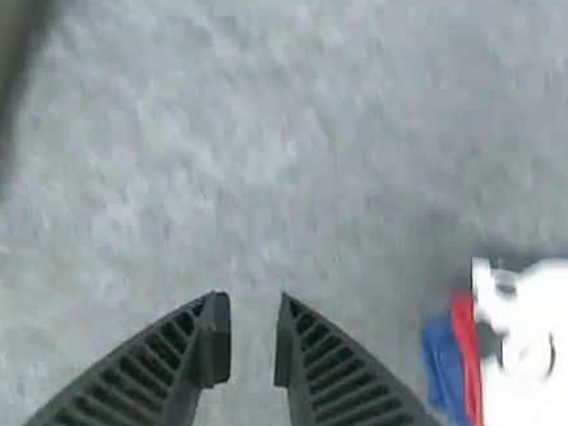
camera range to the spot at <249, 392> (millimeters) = 293
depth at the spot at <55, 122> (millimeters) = 276
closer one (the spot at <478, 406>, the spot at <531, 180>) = spot at <478, 406>
